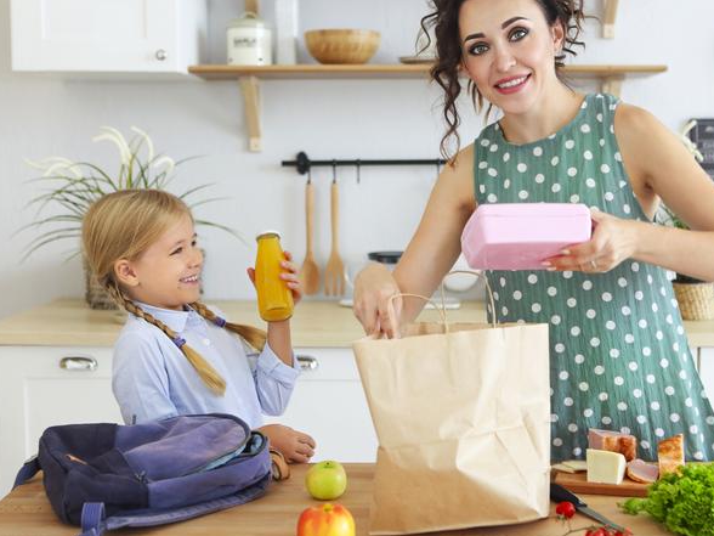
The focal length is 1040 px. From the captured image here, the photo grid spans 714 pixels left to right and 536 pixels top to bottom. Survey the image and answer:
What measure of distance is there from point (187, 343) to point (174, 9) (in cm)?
133

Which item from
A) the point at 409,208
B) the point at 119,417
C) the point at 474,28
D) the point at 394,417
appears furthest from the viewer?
the point at 409,208

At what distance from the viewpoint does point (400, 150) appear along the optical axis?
129 inches

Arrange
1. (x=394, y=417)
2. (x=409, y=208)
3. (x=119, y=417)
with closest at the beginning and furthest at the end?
(x=394, y=417)
(x=119, y=417)
(x=409, y=208)

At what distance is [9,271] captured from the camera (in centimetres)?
336

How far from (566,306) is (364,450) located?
3.87 ft

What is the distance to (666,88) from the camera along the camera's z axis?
10.6ft

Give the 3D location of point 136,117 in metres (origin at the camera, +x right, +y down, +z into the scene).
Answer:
(-0.70, -0.48, 3.29)

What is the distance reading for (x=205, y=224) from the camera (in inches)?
126

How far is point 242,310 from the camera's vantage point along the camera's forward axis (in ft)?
10.1

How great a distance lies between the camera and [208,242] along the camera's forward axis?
3318 millimetres

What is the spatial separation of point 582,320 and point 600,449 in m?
0.27

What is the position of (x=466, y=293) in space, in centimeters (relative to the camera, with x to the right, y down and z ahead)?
(35, 8, 328)

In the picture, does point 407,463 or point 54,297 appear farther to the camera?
point 54,297

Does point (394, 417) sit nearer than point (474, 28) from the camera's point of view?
Yes

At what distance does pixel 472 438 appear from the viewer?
1287 mm

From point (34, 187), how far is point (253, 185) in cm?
70

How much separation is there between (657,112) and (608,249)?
199 cm

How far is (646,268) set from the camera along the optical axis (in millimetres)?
1708

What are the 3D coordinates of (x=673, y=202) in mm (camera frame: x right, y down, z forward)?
(498, -103, 1633)

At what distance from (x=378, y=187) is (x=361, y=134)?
0.58 ft

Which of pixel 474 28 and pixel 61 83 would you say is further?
pixel 61 83

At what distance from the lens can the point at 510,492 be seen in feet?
4.24
